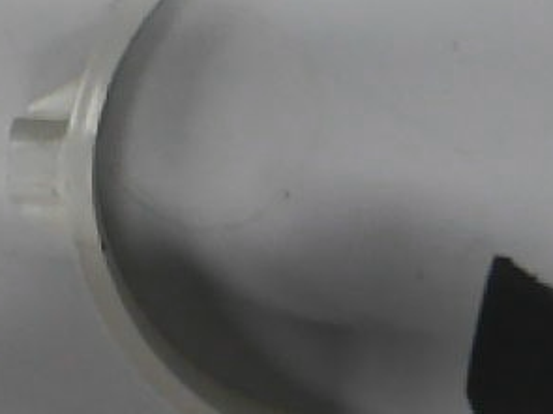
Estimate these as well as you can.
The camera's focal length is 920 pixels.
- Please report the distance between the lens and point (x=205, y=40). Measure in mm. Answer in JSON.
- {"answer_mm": 201}
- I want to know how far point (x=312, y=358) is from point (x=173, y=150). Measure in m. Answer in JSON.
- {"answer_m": 0.056}
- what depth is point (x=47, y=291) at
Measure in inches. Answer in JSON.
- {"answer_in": 7.9}
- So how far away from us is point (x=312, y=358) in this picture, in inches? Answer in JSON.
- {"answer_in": 8.3}
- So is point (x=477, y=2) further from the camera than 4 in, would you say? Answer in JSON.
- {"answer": true}
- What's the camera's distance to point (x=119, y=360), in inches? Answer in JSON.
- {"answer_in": 8.1}
